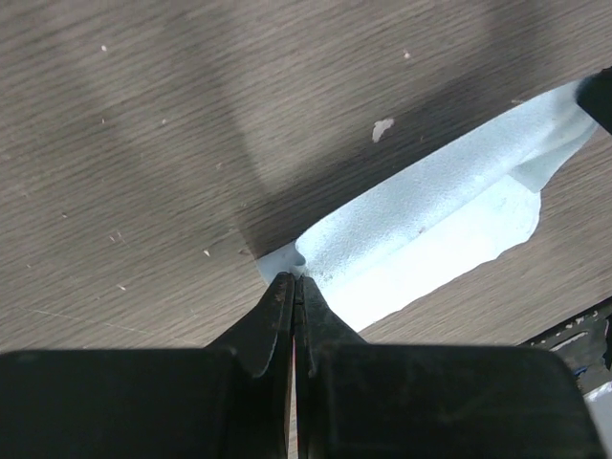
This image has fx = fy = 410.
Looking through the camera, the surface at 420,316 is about 23 cm away.
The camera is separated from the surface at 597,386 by 35 cm.
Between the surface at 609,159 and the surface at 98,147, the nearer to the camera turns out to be the surface at 98,147.
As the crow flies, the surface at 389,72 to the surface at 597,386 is 35 cm.
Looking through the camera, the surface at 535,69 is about 17 cm away.
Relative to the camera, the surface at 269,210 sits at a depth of 16 cm.
